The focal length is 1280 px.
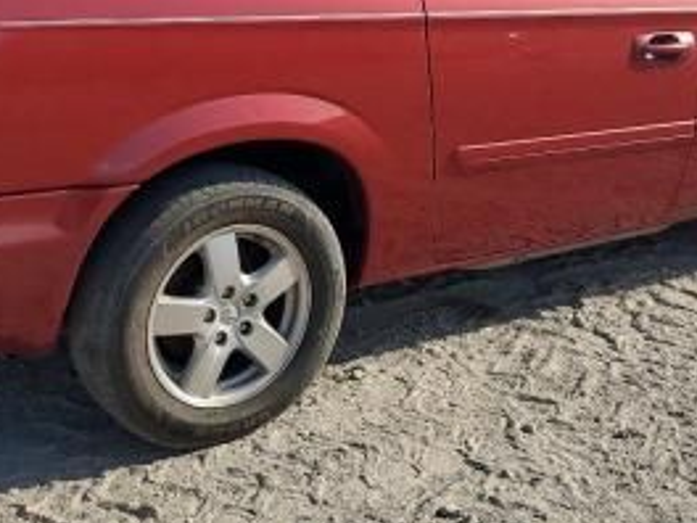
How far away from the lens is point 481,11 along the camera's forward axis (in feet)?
11.4

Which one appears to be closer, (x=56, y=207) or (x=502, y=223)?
(x=56, y=207)

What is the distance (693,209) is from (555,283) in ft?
1.85

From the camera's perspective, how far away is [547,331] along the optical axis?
421 centimetres

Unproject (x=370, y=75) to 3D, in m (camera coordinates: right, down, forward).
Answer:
(0.06, -0.49, 3.32)

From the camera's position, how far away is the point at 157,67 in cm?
296

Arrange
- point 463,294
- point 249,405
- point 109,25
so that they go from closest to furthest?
point 109,25
point 249,405
point 463,294

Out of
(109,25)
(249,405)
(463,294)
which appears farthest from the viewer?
(463,294)

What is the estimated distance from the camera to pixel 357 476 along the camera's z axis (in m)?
3.34

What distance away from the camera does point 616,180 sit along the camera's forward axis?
4.00 metres

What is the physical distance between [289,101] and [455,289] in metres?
1.53

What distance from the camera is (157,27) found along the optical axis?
294cm

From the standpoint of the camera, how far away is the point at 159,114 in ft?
9.86

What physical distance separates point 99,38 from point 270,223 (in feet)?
2.21

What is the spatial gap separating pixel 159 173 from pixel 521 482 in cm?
121

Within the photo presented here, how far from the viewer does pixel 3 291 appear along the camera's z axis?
9.71 feet

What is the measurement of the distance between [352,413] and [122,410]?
716mm

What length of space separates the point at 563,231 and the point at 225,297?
1.23 m

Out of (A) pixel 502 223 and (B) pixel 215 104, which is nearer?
(B) pixel 215 104

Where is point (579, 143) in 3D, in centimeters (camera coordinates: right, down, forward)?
(69, -35, 382)

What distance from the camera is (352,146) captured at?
11.0 ft

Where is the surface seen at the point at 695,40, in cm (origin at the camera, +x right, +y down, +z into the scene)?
(109, -69, 397)
